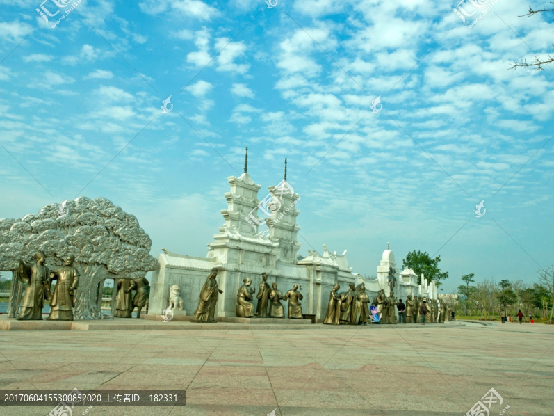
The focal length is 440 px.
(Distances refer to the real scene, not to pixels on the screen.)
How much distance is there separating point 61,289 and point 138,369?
942cm

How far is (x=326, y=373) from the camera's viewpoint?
5.91 meters

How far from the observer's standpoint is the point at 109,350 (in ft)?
24.5

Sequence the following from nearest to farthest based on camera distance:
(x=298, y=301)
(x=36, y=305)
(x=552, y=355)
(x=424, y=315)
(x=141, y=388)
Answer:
(x=141, y=388)
(x=552, y=355)
(x=36, y=305)
(x=298, y=301)
(x=424, y=315)

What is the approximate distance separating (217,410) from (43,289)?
1153 centimetres

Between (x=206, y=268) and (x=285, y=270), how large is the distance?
5.32 metres

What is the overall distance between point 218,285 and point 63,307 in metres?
7.45

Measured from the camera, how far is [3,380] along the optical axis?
15.1 ft

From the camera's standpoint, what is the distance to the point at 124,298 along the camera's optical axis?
63.1ft

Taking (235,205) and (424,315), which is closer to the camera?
(235,205)

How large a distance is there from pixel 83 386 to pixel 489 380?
16.5ft

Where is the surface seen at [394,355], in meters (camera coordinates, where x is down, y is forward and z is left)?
(2.88, 8.62, -2.30)

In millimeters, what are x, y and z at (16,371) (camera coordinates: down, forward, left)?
(1907, 5090, 3035)

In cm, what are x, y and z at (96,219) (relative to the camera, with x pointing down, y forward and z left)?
(41, 1547, 636)

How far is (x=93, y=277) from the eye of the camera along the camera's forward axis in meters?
15.5

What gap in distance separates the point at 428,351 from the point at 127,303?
1380 cm

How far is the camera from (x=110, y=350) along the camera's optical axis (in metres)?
7.49

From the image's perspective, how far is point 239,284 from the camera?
67.6 feet

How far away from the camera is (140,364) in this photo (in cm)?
601

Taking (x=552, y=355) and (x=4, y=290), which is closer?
(x=552, y=355)

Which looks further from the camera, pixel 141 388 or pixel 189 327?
pixel 189 327

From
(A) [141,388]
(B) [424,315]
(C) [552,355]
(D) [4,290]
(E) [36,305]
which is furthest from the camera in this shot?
(D) [4,290]

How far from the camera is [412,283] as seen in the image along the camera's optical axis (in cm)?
3662
